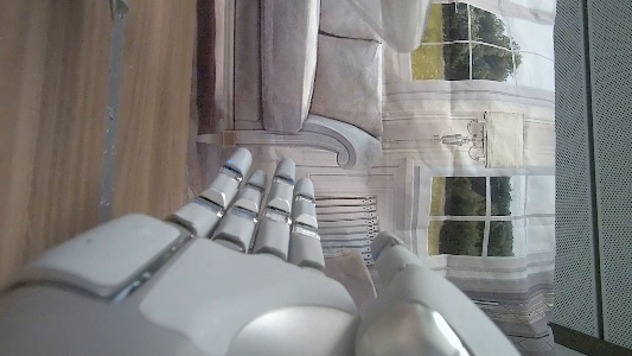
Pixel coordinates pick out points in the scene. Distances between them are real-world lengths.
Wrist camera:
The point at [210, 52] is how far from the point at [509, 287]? Just about 77.7 cm.
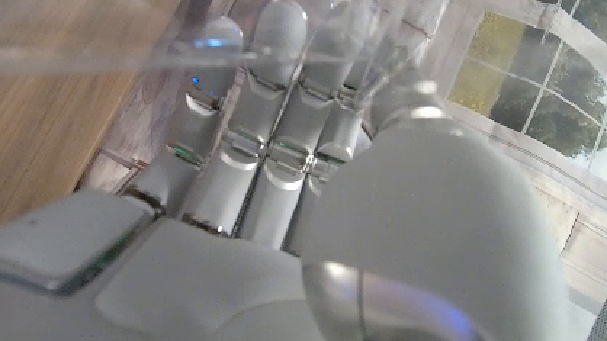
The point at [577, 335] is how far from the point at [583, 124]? Just about 33.1 cm.
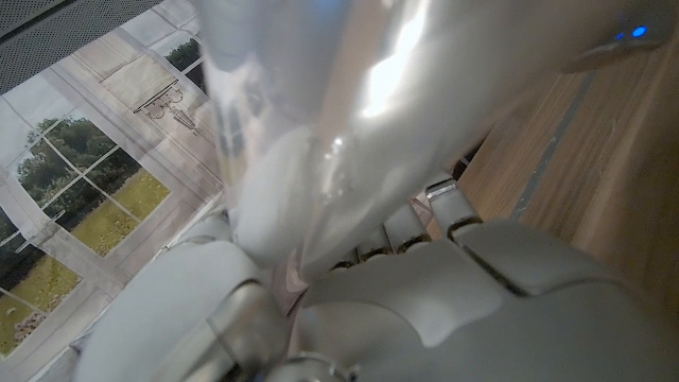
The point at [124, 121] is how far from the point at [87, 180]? Just about 12.5 cm.
